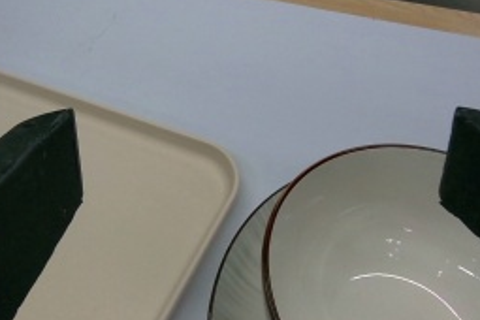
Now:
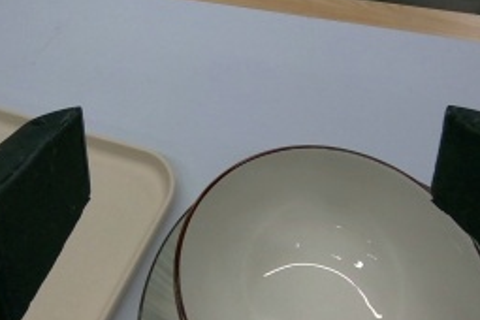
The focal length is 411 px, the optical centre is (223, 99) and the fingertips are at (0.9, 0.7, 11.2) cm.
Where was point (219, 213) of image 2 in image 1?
[302, 211]
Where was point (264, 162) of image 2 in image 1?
[353, 158]
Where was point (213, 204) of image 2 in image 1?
[297, 200]
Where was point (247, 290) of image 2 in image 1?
[326, 301]
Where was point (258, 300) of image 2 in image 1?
[338, 312]
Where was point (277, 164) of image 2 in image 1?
[365, 162]
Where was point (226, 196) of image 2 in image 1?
[311, 193]
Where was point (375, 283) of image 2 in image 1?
[471, 303]
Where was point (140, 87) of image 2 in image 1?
[196, 78]
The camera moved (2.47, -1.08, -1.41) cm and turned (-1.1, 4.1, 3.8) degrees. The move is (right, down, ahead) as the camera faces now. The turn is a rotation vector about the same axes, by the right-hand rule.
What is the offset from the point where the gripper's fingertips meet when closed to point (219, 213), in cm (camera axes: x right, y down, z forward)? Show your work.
Same point in image 1: (302, 211)
Lens distortion: small
Corrected for the turn = (302, 211) rotated by (1.1, -4.1, -3.8) degrees = (278, 197)
Disparity in x = 278 - 219 = 59 px
Pixels from centre = 278 - 223 = 55 px
Depth = (focal length · move right - pixels from centre · move ahead) / disparity = (411 · 2.47 - 55 · (-1.41)) / 59 = (1015.17 - (-77.55)) / 59 = 1092.72 / 59 = 18.5 cm
Right of the camera = (x - centre x) · depth / focal length = (219 - 223) · 18.5 / 411 = -0.2 cm
Down from the camera = (y - centre y) · depth / focal length = (213 - 99) · 18.5 / 411 = 5.1 cm
From the fingertips = (right, down, depth) - fingertips = (-0.2, 5.1, 18.5) - (0.9, 0.7, 11.2) = (-1.1, 4.4, 7.3) cm
If I closed now, would that point be between the fingertips? no
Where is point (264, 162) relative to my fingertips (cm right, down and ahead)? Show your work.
Same point in image 1: (353, 158)
Lens distortion: small
Corrected for the turn = (353, 158) rotated by (1.1, -4.1, -3.8) degrees = (324, 141)
Disparity in x = 324 - 264 = 60 px
Pixels from centre = 324 - 223 = 101 px
Depth = (focal length · move right - pixels from centre · move ahead) / disparity = (411 · 2.47 - 101 · (-1.41)) / 60 = (1015.17 - (-142.41)) / 60 = 1157.58 / 60 = 19.3 cm
Right of the camera = (x - centre x) · depth / focal length = (264 - 223) · 19.3 / 411 = 1.9 cm
Down from the camera = (y - centre y) · depth / focal length = (162 - 99) · 19.3 / 411 = 3.0 cm
From the fingertips = (right, down, depth) - fingertips = (1.9, 3.0, 19.3) - (0.9, 0.7, 11.2) = (1.0, 2.3, 8.1) cm
If I closed now, would that point be between the fingertips? no
